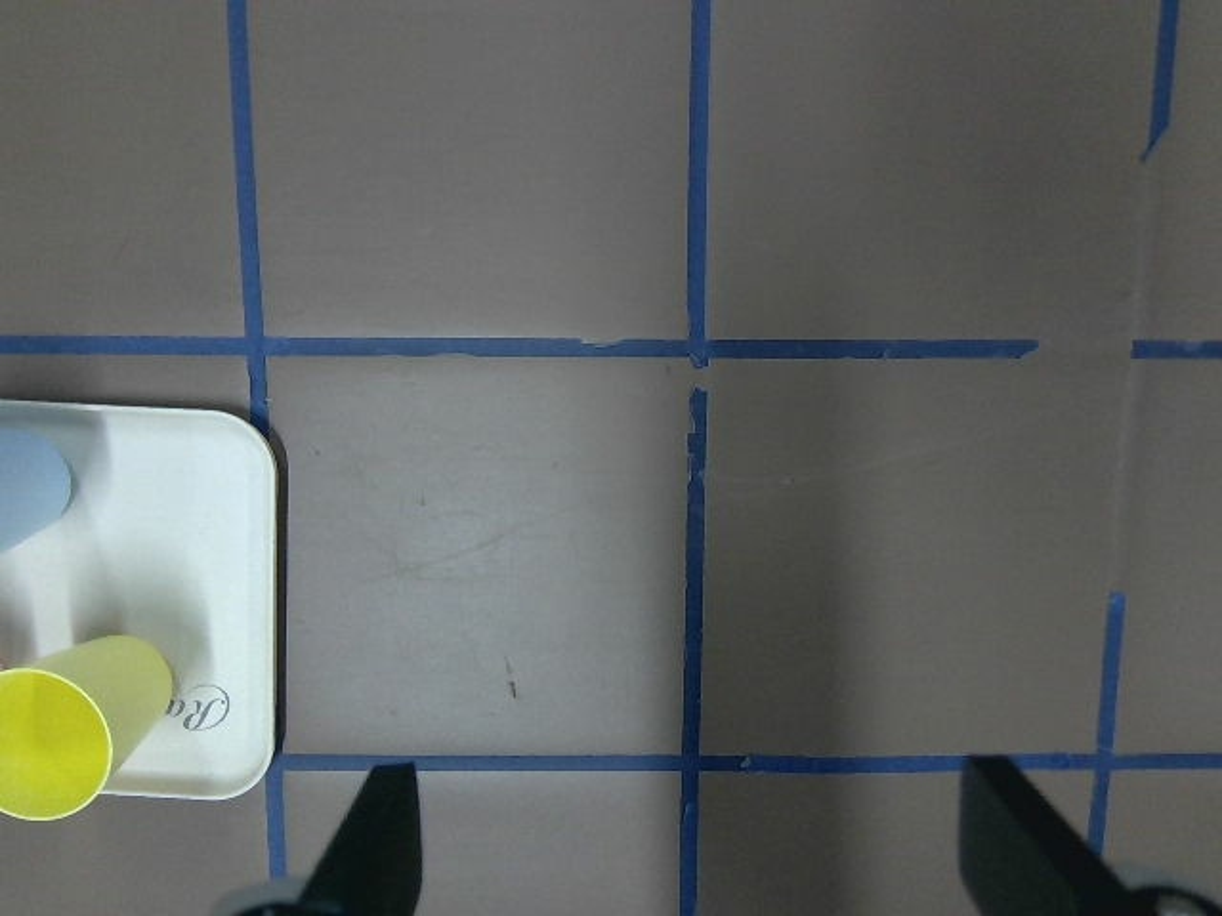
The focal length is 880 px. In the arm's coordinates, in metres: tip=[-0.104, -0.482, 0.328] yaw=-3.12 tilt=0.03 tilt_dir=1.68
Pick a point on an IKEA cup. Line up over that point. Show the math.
IKEA cup: pixel (65, 733)
Going straight down, the gripper lands at: (637, 485)
Error right in the picture ~ -0.308 m
Error up in the picture ~ -0.126 m
Picture right, in the arm's axes = (cos(yaw), sin(yaw)) = (cos(-3.12), sin(-3.12)) = (-1.000, -0.022)
Picture up, in the arm's axes = (-sin(yaw), cos(yaw)) = (0.022, -1.000)
Move = error right * picture right + error up * picture up = -0.308 * (-1.000, -0.022) + (-0.126) * (0.022, -1.000) = (0.305, 0.133) m
Goal = tip + move = (-0.104, -0.482) + (0.305, 0.133) = (0.201, -0.349) m
Length of the move = sqrt(0.305**2 + 0.133**2) = 0.333 m
Already lined up (within 0.02 m)? 0.333 >= 0.02, so no
